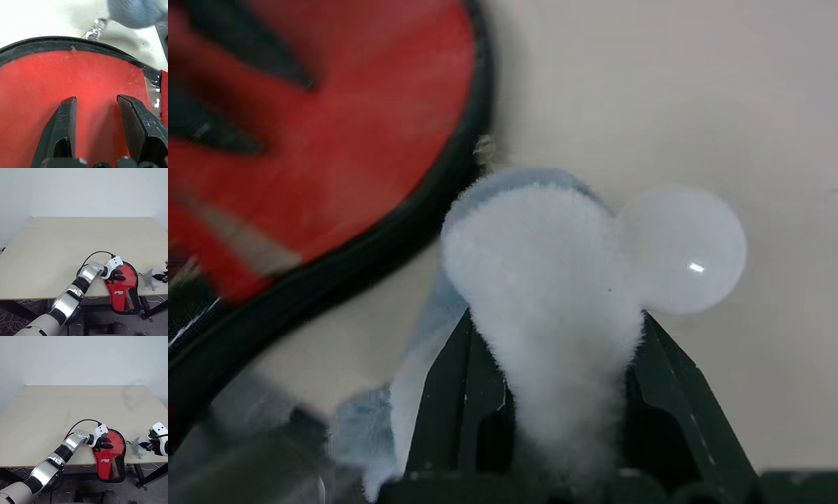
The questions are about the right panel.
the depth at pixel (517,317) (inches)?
Approximately 2.6 in.
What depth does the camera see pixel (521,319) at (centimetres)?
It's about 6.6 cm away.
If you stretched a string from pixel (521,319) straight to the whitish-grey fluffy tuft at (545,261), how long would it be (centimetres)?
~1.0 cm
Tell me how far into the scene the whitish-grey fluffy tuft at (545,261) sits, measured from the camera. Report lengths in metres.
Roughly 0.068 m.
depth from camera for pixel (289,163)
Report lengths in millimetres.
I'd say 166 mm.
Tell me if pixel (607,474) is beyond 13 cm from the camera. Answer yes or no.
No
